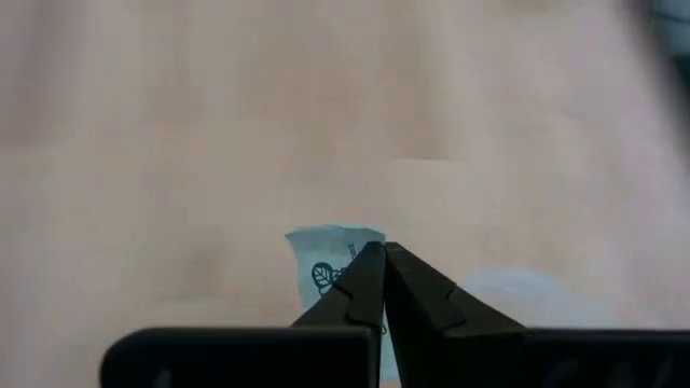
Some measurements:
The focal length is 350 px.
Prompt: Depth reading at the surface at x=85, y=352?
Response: I'd say 0.148 meters.

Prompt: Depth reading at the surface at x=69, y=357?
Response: I'd say 0.146 meters.

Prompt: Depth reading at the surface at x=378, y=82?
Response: I'd say 0.245 meters.

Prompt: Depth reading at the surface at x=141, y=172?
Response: I'd say 0.178 meters.

